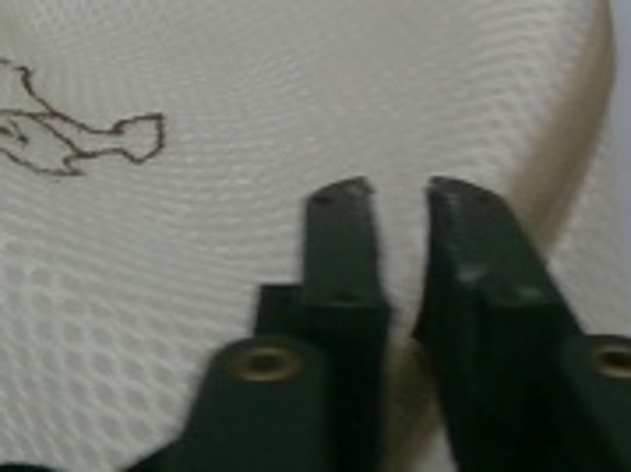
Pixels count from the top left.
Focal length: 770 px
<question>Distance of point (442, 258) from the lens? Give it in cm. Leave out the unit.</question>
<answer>9</answer>
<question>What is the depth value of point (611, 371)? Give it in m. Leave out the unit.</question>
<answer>0.07</answer>
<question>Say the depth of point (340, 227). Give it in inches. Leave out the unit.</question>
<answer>4</answer>
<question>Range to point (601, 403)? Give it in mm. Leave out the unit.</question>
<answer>66</answer>
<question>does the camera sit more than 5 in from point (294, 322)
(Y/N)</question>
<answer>N</answer>
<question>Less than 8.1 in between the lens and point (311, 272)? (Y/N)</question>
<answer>Y</answer>
